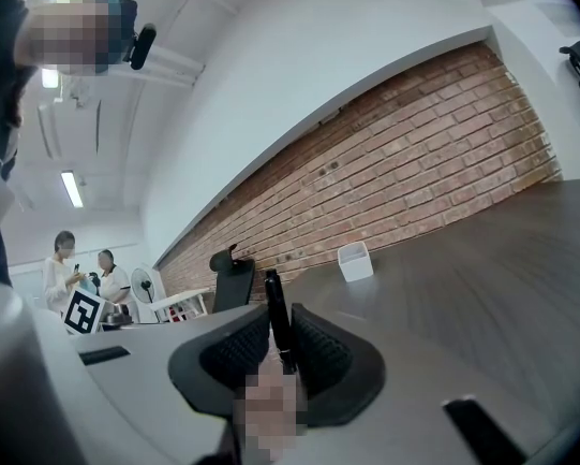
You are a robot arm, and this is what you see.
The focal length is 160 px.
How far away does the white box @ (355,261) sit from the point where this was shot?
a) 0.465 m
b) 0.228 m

a

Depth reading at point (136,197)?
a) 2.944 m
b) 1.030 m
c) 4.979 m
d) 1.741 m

a

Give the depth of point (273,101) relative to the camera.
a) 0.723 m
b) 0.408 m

a

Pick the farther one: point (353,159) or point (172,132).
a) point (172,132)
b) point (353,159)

a

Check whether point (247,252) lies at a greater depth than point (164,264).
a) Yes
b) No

b

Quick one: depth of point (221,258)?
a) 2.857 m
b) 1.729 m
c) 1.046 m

c

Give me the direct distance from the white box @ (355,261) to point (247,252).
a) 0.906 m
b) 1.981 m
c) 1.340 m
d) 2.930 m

a

